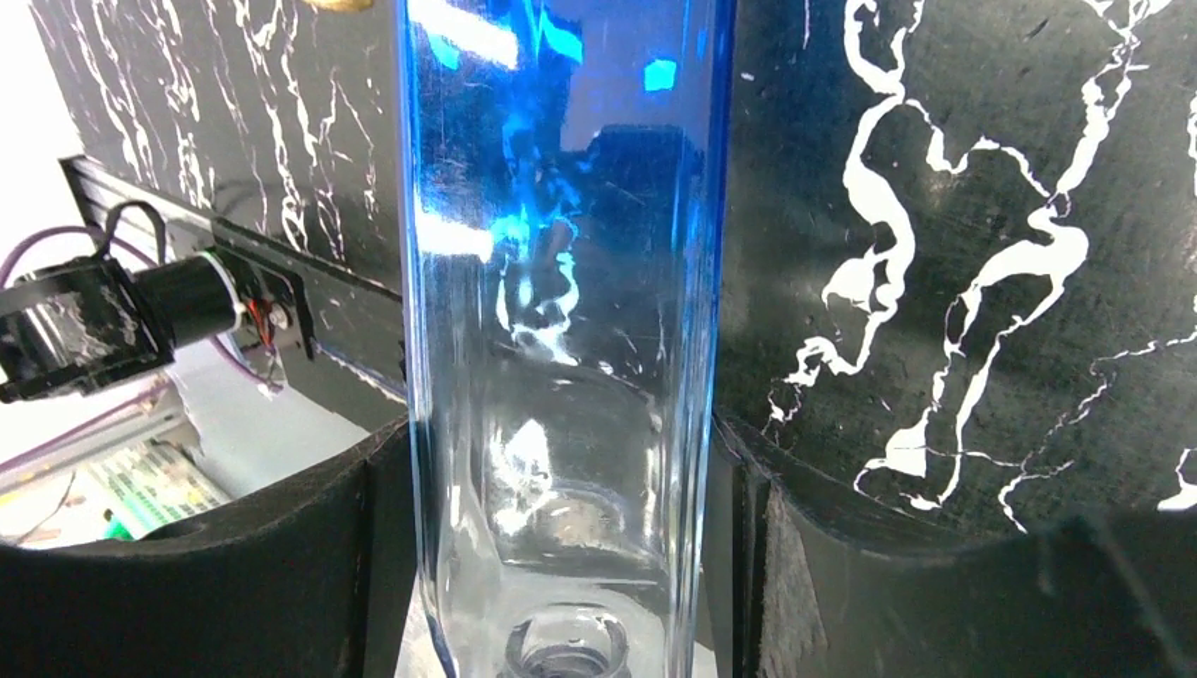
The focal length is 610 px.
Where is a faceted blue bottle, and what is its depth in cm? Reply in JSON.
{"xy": [562, 140], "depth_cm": 10.3}
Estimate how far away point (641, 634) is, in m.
0.12
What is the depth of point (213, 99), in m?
0.40
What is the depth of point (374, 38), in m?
0.28
